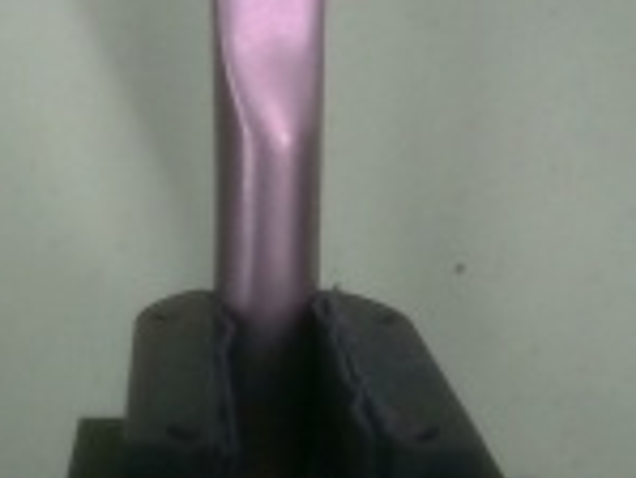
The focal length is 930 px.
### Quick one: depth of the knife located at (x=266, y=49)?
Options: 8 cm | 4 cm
8 cm

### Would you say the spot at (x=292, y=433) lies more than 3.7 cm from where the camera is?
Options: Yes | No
Yes

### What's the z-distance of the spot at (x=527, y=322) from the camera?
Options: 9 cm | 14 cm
14 cm

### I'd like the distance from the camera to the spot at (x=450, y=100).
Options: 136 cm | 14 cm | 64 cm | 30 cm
14 cm

